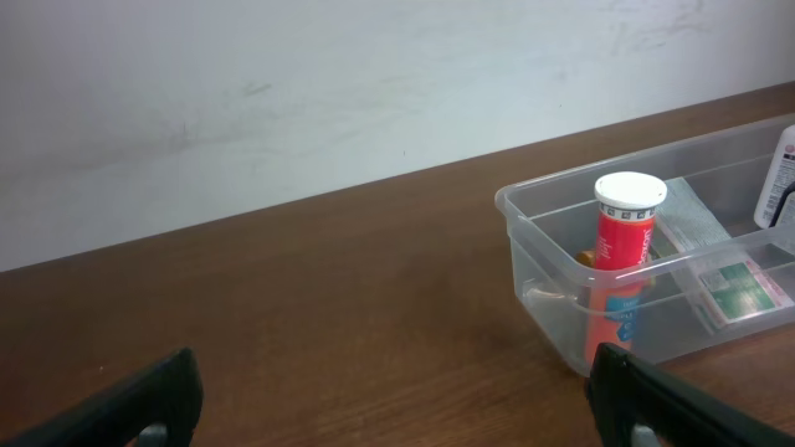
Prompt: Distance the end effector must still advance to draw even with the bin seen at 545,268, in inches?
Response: 6.3 in.

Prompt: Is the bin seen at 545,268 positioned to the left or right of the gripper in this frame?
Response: Right.

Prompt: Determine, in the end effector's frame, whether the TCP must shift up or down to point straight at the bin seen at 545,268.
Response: Down.

